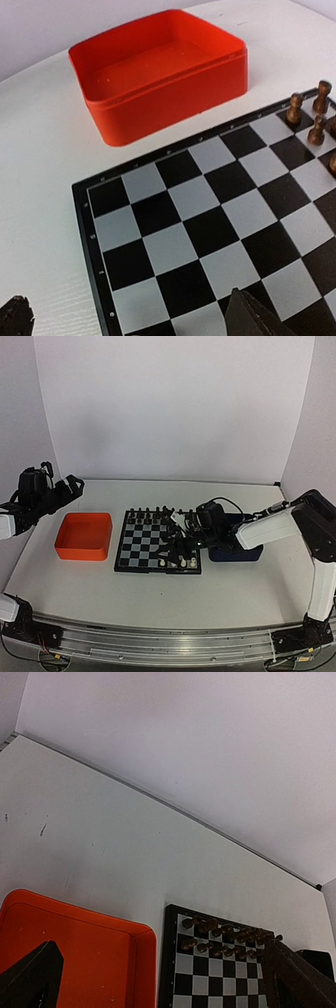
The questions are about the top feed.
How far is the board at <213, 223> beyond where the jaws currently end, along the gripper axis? 3.4 inches.
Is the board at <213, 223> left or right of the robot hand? Right.
